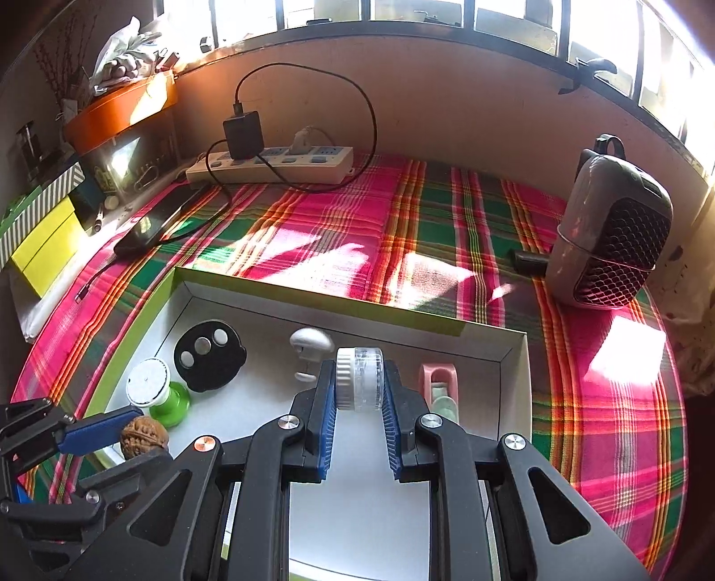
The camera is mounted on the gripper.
How much farther the white knob at 311,344 is than the white ribbed cap at 359,381 from the camera: 4.4 cm.
The straight-line distance between the box at 358,514 and point 250,396 is 9.1 cm.
The estimated depth of the power strip at 295,170 from the camera is 30.5 cm.
Measured in 3D, the distance from the white knob at 311,344 to the power strip at 295,170 is 24.7 cm.
